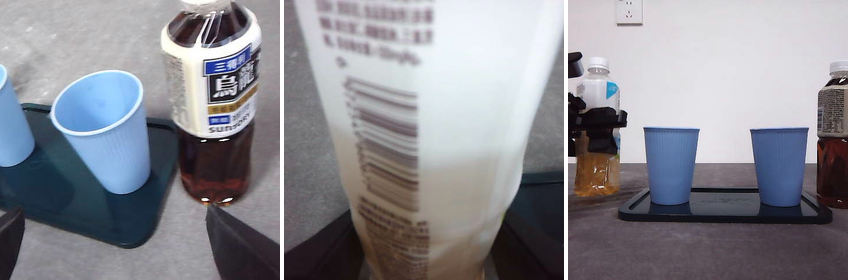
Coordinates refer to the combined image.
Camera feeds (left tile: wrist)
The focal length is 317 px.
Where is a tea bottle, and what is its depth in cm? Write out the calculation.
Location: (211, 91)
Edges: (168, 88), (257, 88)
Apparent span = 257 - 168 = 89 px
Real span ≈ 5.8 cm
Depth = focal length · real span / apparent span = 317 · 5.8 / 89 = 20.7 cm
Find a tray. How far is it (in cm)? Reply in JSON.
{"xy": [60, 190], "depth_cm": 35.2}
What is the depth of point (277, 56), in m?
0.414
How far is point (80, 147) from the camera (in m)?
0.270
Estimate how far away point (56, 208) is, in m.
0.337
